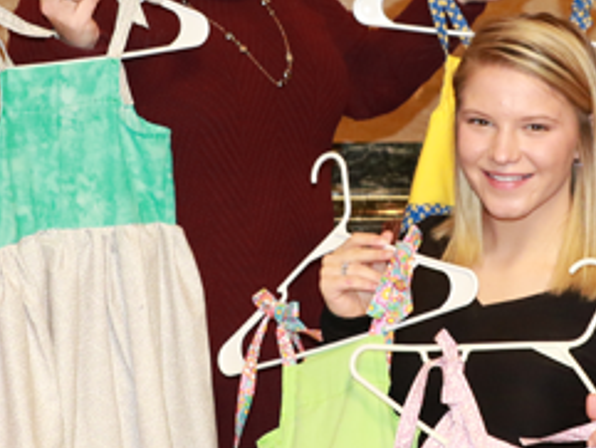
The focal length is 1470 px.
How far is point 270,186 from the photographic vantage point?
211 cm

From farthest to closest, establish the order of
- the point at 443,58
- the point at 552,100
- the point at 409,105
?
the point at 409,105 > the point at 443,58 > the point at 552,100

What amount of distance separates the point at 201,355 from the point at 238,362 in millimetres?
55

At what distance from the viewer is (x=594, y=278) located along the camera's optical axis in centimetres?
193

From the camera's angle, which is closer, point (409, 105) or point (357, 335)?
point (357, 335)

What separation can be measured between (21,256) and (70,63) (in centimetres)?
26

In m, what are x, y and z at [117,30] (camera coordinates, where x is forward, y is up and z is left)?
(1.96, 0.26, 0.24)

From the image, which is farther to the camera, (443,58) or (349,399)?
(443,58)

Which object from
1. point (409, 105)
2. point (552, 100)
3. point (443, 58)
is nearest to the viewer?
point (552, 100)

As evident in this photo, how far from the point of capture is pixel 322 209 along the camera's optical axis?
7.18ft

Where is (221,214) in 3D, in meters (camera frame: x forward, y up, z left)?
(2.08, 0.01, 0.11)

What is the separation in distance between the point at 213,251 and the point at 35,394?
316mm

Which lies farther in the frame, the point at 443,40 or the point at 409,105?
the point at 409,105

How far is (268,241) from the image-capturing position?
6.88ft

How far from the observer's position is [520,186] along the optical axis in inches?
76.3

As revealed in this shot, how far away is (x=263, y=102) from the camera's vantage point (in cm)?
210

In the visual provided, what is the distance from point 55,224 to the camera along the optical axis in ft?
6.49

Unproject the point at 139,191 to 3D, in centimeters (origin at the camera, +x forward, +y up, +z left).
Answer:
(200, 4, 21)

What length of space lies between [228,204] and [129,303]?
0.70 ft

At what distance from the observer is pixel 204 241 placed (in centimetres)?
207

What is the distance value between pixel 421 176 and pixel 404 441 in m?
0.48

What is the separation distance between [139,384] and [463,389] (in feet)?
1.51

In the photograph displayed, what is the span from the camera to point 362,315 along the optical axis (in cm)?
200
